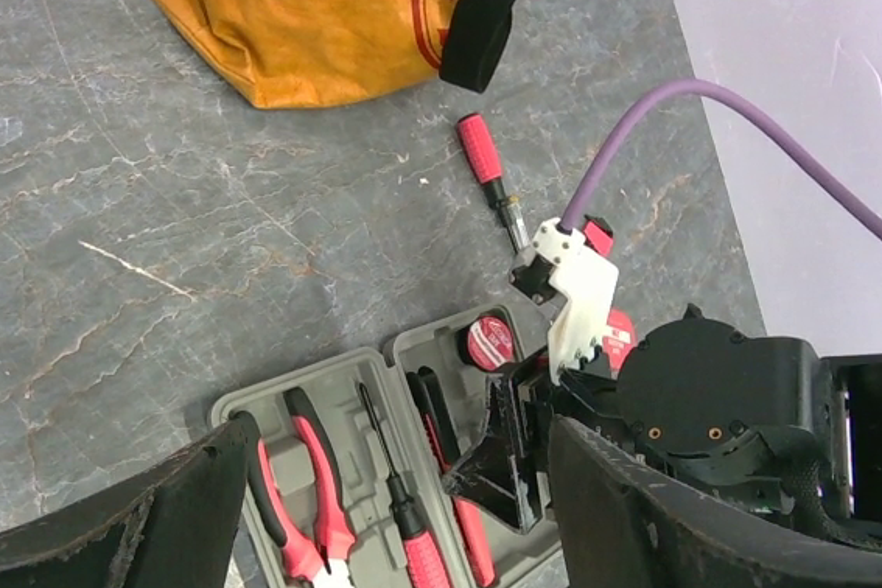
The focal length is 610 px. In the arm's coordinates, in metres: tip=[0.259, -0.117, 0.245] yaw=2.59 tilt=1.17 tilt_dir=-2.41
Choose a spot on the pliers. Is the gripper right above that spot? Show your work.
Pliers: at (304, 560)
Going straight down, the gripper lands at: (168, 463)
Offset right in the picture ≈ 0.075 m
Offset up in the picture ≈ -0.055 m
Picture right, in the arm's axes = (cos(yaw), sin(yaw)) = (cos(2.59), sin(2.59)) = (-0.852, 0.524)
Picture up, in the arm's axes = (-sin(yaw), cos(yaw)) = (-0.524, -0.852)
Move = offset right * picture right + offset up * picture up = 0.075 * (-0.852, 0.524) + (-0.055) * (-0.524, -0.852) = (-0.035, 0.086) m
Target = tip + move = (0.259, -0.117) + (-0.035, 0.086) = (0.224, -0.031) m
Length of the move = sqrt((-0.035)^2 + 0.086^2) = 0.093 m
Lined up (within 0.02 m)? 0.093 >= 0.02, so no
